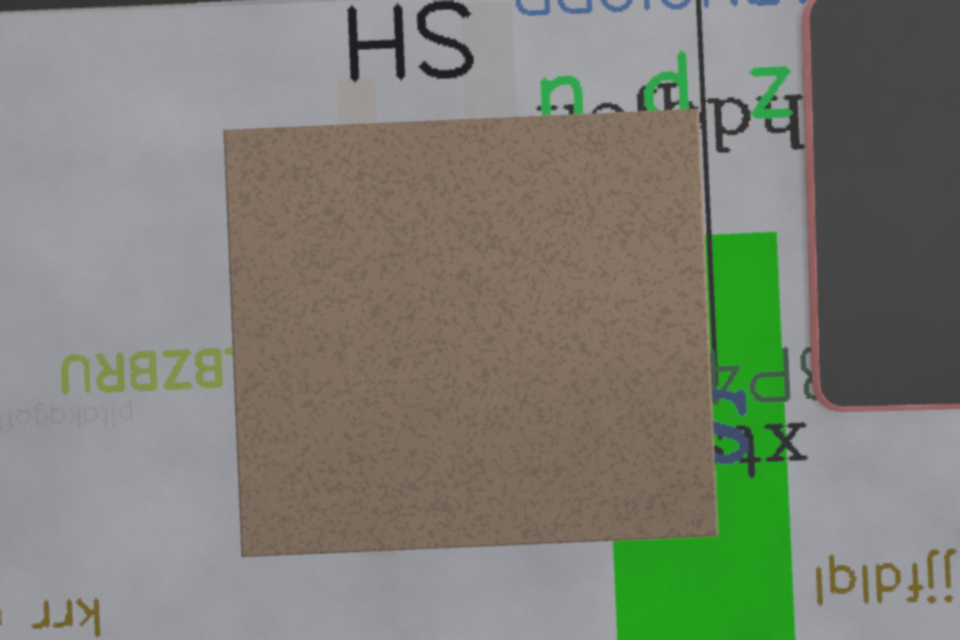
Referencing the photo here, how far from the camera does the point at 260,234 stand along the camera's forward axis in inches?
37.54

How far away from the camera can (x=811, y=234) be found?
3.271 ft

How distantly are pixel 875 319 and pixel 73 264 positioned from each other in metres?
0.293

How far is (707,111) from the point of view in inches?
39.57

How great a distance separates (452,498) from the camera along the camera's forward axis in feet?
3.122

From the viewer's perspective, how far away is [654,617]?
1001 mm

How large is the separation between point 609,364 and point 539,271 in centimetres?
4.0

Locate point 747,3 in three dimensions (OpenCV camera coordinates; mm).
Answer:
(98, -116, 1006)

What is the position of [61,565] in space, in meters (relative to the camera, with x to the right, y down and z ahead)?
(-0.153, 0.090, 1.002)

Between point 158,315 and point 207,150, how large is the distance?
0.207 ft

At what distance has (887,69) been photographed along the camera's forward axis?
0.997 m

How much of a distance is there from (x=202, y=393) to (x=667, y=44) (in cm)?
21.3

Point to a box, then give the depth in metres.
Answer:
(470,333), 0.953 metres

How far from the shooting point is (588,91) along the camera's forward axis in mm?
1005

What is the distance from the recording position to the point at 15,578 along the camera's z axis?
100.2 centimetres
